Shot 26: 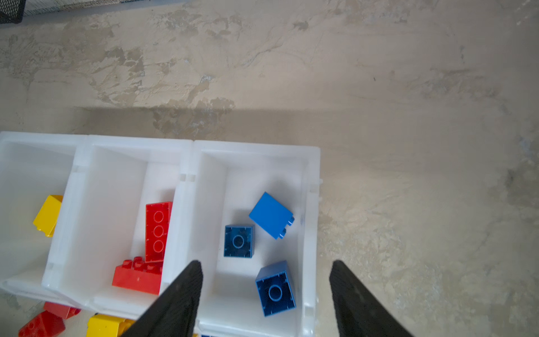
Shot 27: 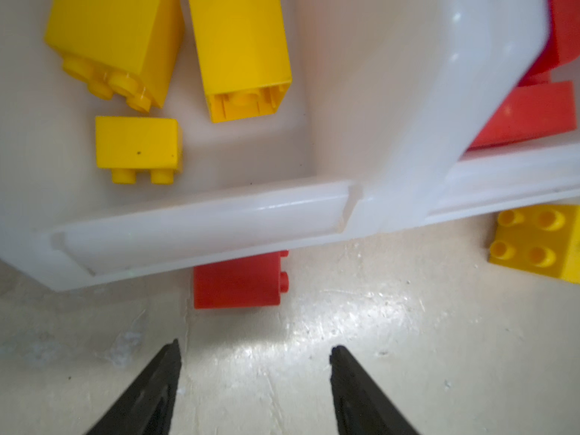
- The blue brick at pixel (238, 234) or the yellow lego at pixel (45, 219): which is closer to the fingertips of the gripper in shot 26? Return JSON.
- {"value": "blue brick"}
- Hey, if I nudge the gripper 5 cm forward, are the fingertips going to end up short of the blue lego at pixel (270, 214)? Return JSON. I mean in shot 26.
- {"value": true}
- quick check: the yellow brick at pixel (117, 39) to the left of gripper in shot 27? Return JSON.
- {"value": true}
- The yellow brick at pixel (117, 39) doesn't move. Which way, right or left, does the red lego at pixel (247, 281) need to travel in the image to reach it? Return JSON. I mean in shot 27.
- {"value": "left"}
